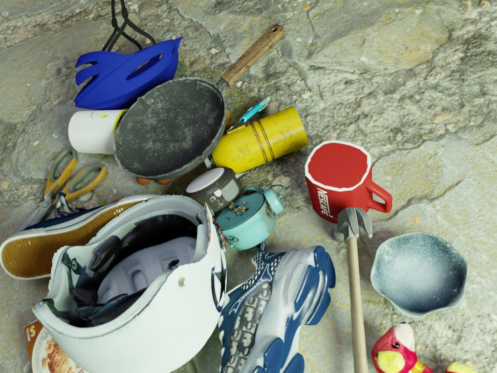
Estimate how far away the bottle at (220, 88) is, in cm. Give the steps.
Edges: (175, 78), (225, 131)
Physical size across the line of sight ≈ 13.3 cm
Apparent size = √((225 − 175)² + (131 − 78)²) = 73 px
Focal length ≈ 480 px
Distance = focal length × physical size ÷ apparent size = 480 × 13.3 ÷ 73 = 87.5 cm
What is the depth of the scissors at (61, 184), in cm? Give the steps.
Edges: (68, 147), (24, 229)
Physical size across the line of sight ≈ 17.4 cm
Apparent size = √((68 − 24)² + (229 − 147)²) = 93 px
Distance = focal length × physical size ÷ apparent size = 480 × 17.4 ÷ 93 = 89.8 cm
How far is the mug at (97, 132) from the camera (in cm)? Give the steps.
Edges: (72, 146), (126, 109)
Physical size across the line of sight ≈ 12.3 cm
Apparent size = √((126 − 72)² + (146 − 109)²) = 65 px
Distance = focal length × physical size ÷ apparent size = 480 × 12.3 ÷ 65 = 90.8 cm
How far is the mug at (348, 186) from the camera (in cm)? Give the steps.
Edges: (309, 196), (392, 196)
Physical size across the line of sight ≈ 11.6 cm
Apparent size = 392 − 309 = 83 px
Distance = focal length × physical size ÷ apparent size = 480 × 11.6 ÷ 83 = 67.1 cm
